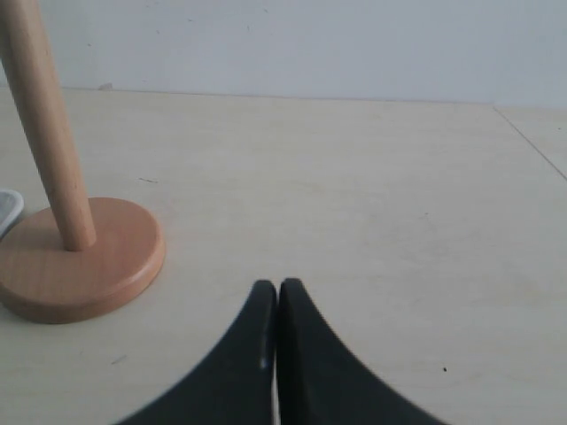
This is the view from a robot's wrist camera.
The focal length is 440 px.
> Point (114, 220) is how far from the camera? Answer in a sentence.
The camera is separated from point (114, 220) by 37.9cm.
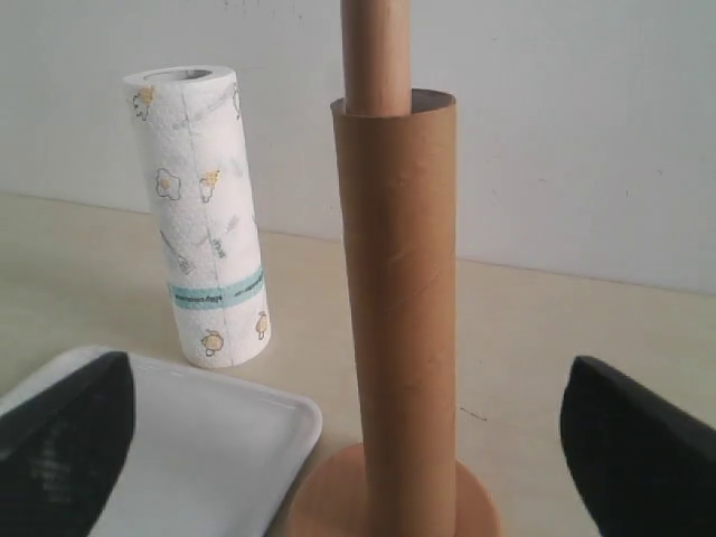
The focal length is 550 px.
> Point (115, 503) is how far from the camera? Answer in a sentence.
The camera is separated from point (115, 503) by 36.4cm.
